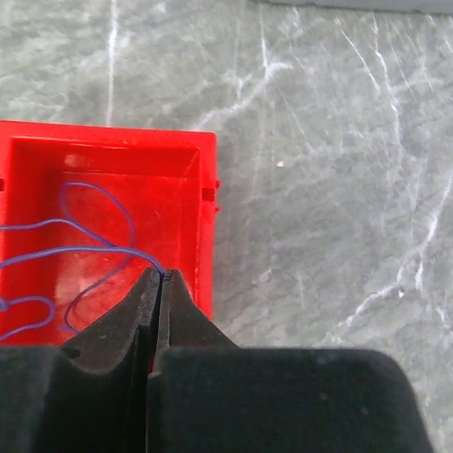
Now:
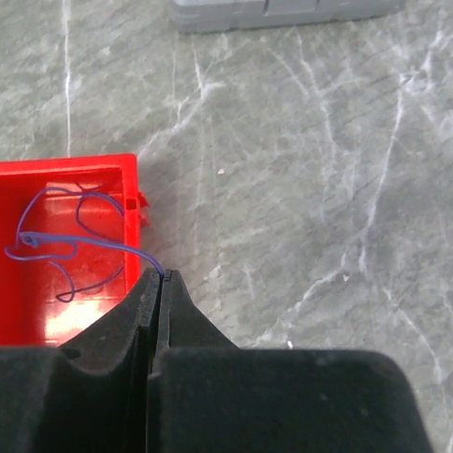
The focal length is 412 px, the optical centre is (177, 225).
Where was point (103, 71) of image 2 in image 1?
[156, 30]
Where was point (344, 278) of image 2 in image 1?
[399, 294]
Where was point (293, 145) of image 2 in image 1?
[359, 143]
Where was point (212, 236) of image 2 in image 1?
[265, 236]
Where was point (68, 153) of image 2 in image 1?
[108, 122]
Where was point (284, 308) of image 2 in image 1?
[334, 322]
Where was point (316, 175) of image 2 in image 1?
[380, 179]
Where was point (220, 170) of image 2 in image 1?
[280, 163]
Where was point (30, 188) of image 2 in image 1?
[71, 160]
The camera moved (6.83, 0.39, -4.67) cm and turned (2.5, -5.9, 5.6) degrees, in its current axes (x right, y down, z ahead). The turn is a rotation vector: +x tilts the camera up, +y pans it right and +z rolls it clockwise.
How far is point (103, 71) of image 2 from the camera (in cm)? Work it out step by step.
In image 1: (156, 30)
Lens distortion: small
With the camera's turn undone = (156, 30) rotated by (-2.5, 5.9, -5.6) degrees = (181, 53)
Shift in x = 181 − 103 = 78 px
Pixels from centre = 181 − 177 = 4 px
Depth = (focal length × move right − pixels from centre × move ahead) ÷ shift = (412 × 6.83 − 4 × (-4.67)) ÷ 78 = (2813.96 − (-18.68)) ÷ 78 = 2832.64 ÷ 78 = 36.3 cm
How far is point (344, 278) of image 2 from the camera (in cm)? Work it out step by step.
In image 1: (399, 294)
Lens distortion: small
With the camera's turn undone = (399, 294) rotated by (-2.5, 5.9, -5.6) degrees = (466, 292)
Shift in x = 466 − 344 = 122 px
Pixels from centre = 466 − 177 = 289 px
Depth = (focal length × move right − pixels from centre × move ahead) ÷ shift = (412 × 6.83 − 289 × (-4.67)) ÷ 122 = (2813.96 − (-1349.63)) ÷ 122 = 4163.59 ÷ 122 = 34.1 cm
